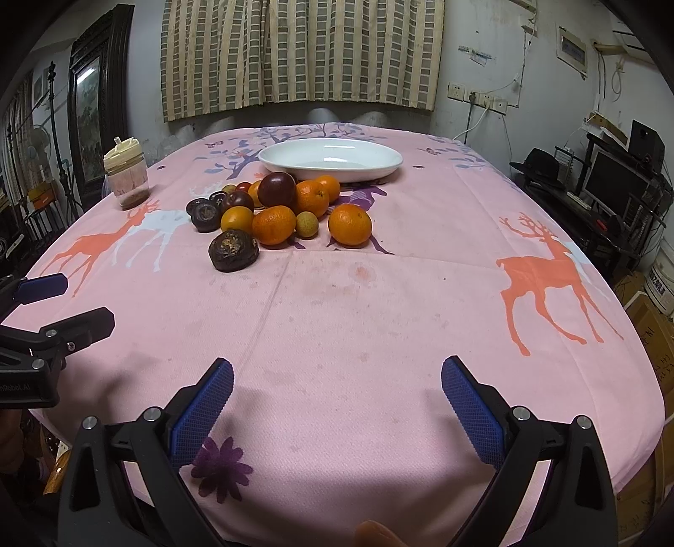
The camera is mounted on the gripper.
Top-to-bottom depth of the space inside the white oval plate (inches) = 1
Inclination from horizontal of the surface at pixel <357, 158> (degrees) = 9
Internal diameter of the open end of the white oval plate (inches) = 10
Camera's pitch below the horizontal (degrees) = 39
